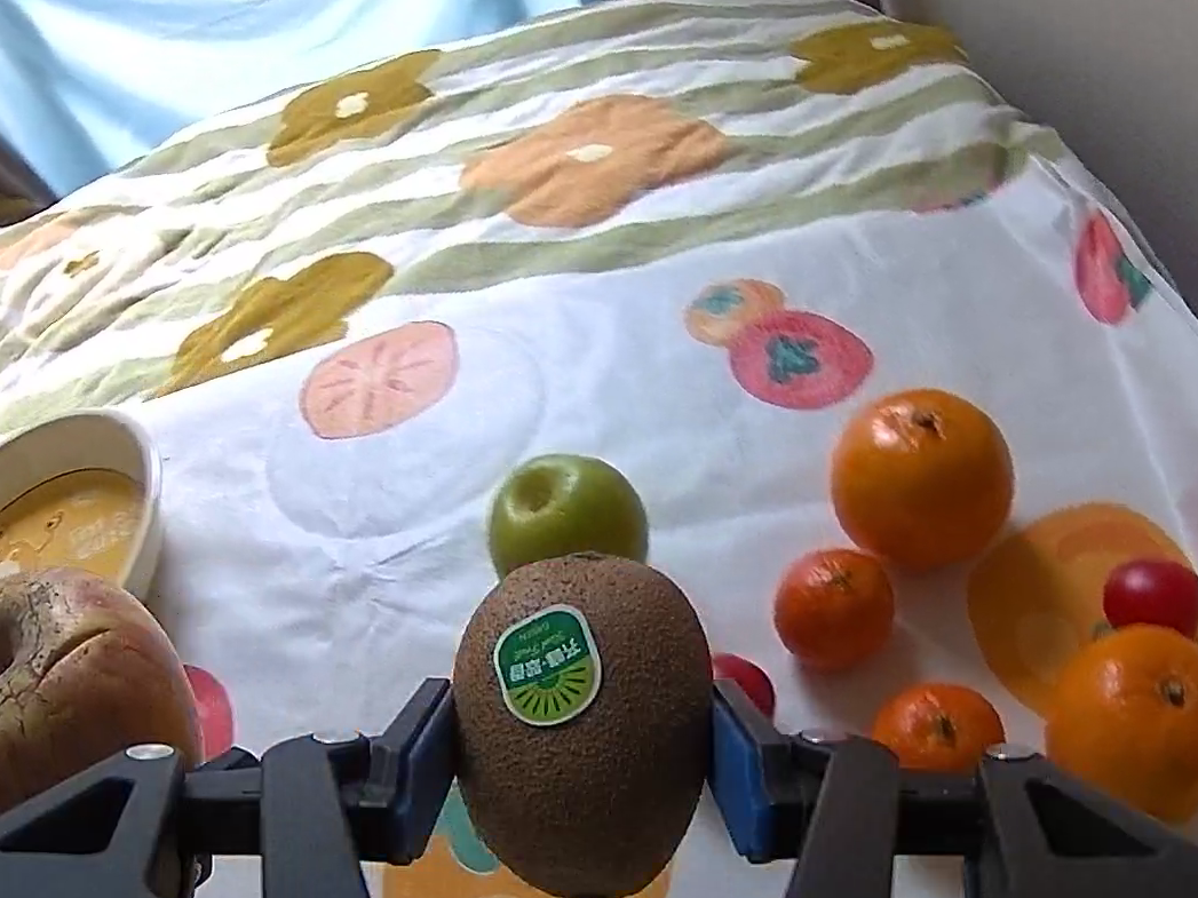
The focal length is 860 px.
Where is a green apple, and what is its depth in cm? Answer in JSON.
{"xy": [568, 514], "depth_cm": 25.8}
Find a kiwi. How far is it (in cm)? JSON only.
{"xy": [585, 725], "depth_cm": 12.1}
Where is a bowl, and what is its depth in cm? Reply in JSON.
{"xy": [24, 502], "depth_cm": 39.4}
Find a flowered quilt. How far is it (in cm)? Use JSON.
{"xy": [333, 171], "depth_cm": 101.0}
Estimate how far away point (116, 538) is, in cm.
35.5
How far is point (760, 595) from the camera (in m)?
0.278
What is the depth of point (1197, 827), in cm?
18.3
